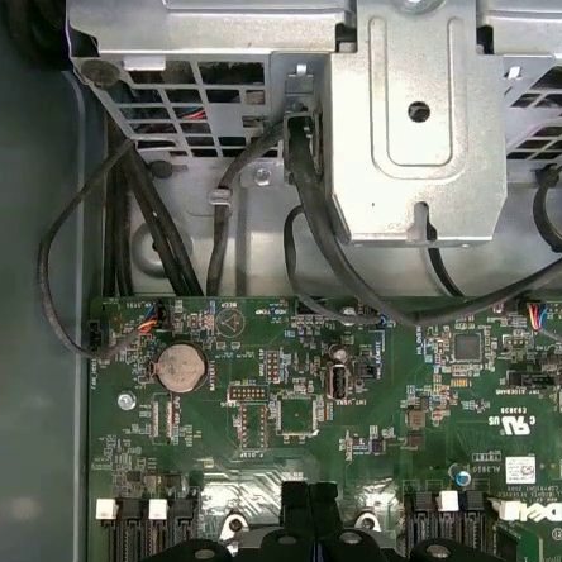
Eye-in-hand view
> Direction in the image for moving the coin battery to the grey drive cage? Answer up or down.
up
> To bring the coin battery to the grey drive cage, should the robot move it toward the left or the right side of the image?
right
> Is the coin battery narrow enough to go between the gripper's fingers at their full opening of 1cm?
no
> With the coin battery as the destination, does the grey drive cage travel closer to the camera or farther from the camera?
farther
